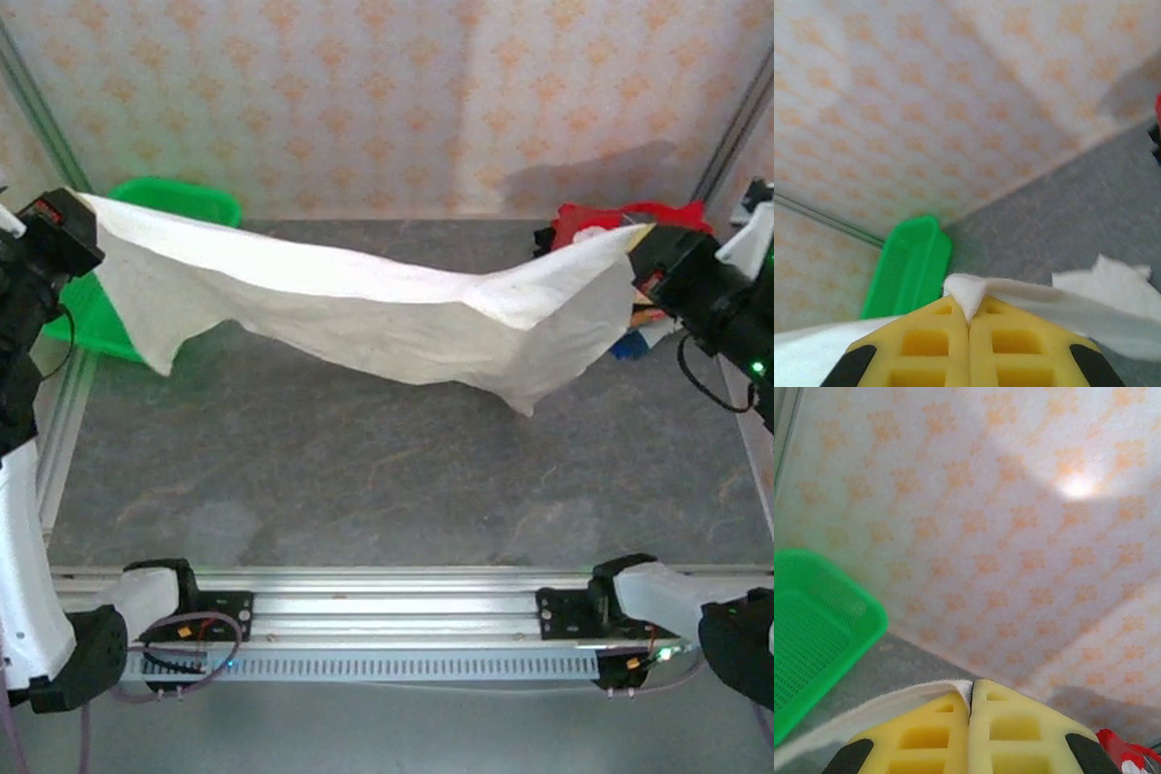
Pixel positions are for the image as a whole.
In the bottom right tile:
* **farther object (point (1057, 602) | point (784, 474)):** point (1057, 602)
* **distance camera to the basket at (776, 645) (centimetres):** 58.1
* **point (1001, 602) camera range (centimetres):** 70.3
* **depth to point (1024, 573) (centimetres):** 65.6
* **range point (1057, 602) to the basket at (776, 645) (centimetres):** 56.6
